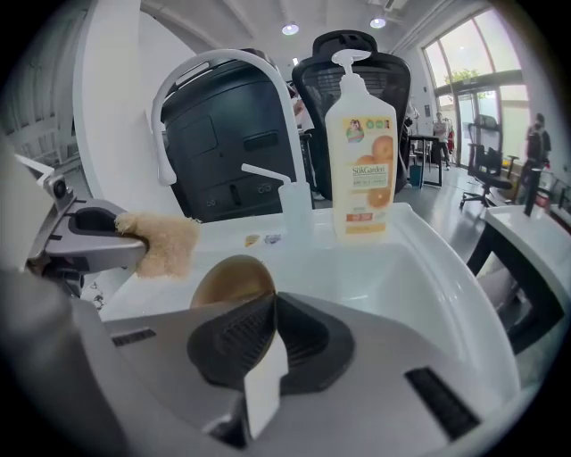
[request] Compute the norm of the vector from the spot at [205, 187] to the spot at [260, 158]. Report lengths in millimetres. Answer in a sentence.
[reply] The distance is about 244 mm.
[request] If you measured straight from the spot at [209, 200] to the spot at [233, 189] with a ruler, what would you get (millimetres)? Tell me briefly.
[reply] Best guess: 121 mm.
[request] The spot at [286, 107] from the spot at [248, 230], distance (millimetres)? Tell me briefly.
[reply] ~280 mm
[request] whether the spot at [205, 187] is farther from the viewer than the spot at [286, 107]
True or false?
[reply] true
[request] How far does the camera sit from the spot at [394, 272] (millimetres)? Answer in a sentence.
[reply] Its depth is about 194 mm.
[request] Estimate the distance between the camera and the spot at [209, 200]. Report lengths in millimetres. Tell me briefly.
[reply] Roughly 507 mm.
